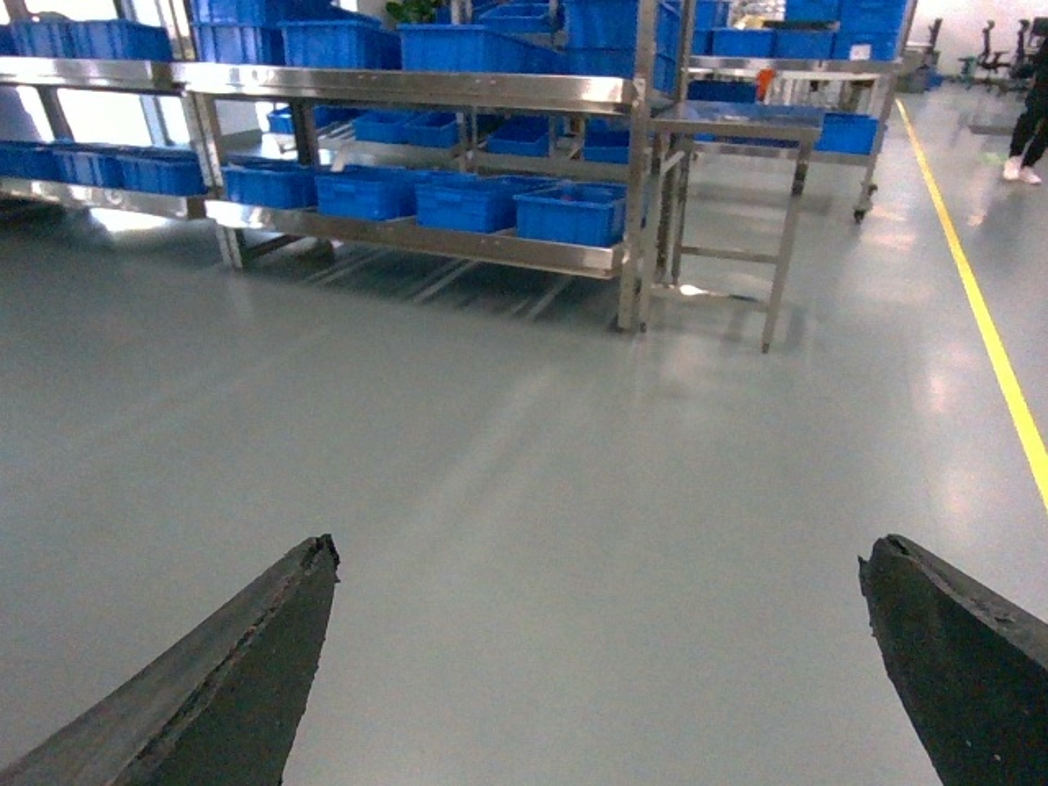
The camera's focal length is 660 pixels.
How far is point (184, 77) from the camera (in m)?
2.637
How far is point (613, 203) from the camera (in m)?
2.344
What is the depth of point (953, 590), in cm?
8.3
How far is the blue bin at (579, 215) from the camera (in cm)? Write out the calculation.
Physical size ≈ 39.0 cm
Opposite edges: (518, 215), (624, 215)
Apparent size = 624 - 518 = 106 px
Distance = focal length × physical size / apparent size = 660 × 39.0 / 106 = 242.8 cm
